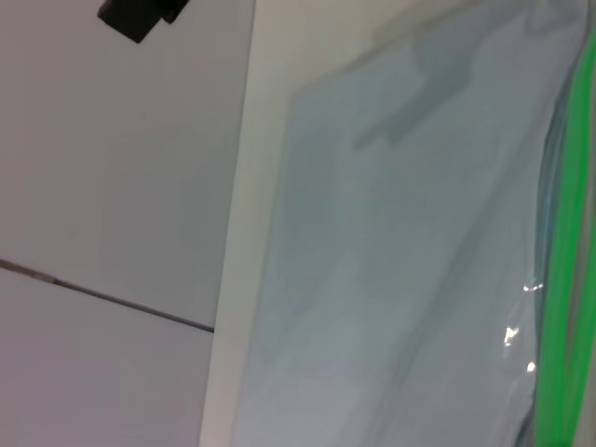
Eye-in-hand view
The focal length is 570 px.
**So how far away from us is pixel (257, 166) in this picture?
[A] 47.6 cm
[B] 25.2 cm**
A

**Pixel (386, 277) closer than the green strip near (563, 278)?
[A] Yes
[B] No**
B

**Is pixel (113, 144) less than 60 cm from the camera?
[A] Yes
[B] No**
A

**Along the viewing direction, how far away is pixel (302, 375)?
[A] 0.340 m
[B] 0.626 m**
A

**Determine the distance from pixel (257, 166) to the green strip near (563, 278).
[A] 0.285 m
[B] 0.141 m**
A

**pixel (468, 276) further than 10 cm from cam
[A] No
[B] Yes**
B

